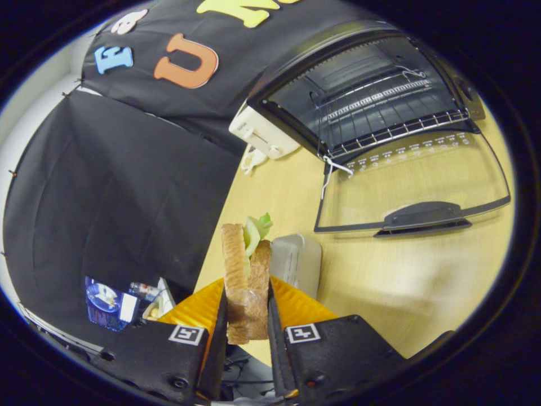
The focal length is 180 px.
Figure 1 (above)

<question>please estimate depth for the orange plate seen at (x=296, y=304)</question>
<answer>approx. 9.3 cm</answer>
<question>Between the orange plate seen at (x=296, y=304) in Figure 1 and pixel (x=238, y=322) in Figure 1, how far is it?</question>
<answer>approx. 4.0 cm</answer>
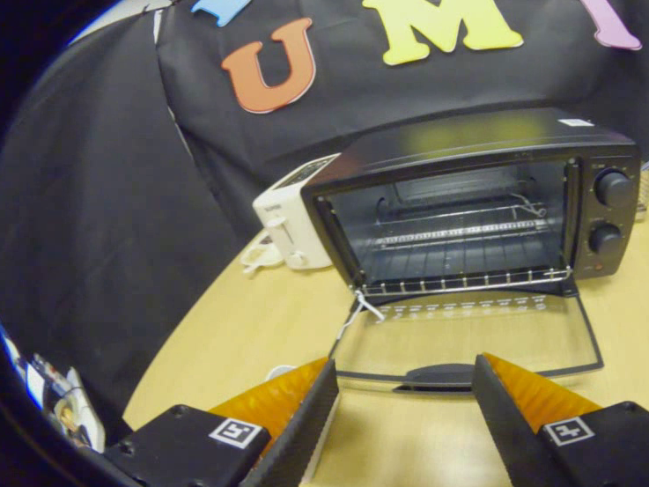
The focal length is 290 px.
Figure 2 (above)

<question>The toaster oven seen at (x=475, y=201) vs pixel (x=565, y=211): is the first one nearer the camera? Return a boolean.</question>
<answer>false</answer>
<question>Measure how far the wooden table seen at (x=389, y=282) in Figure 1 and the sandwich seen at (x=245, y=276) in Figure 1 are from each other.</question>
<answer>approx. 15.4 cm</answer>
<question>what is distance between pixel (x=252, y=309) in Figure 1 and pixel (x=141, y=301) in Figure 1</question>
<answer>approx. 92.8 cm</answer>
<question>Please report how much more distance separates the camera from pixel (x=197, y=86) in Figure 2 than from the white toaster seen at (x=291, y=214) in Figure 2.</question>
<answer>approx. 35.2 cm</answer>
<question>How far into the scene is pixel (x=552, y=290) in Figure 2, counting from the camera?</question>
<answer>approx. 23.7 cm</answer>
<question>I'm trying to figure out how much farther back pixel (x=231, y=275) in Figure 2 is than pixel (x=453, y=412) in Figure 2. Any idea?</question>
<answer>approx. 42.4 cm</answer>
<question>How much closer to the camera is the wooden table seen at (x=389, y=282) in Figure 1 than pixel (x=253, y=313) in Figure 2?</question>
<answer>30.2 cm</answer>
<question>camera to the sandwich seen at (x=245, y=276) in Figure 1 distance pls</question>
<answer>approx. 10.9 cm</answer>
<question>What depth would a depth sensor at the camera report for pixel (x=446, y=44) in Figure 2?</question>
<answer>approx. 47.9 cm</answer>
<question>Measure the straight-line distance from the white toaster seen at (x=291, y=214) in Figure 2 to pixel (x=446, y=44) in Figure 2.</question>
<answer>approx. 57.7 cm</answer>
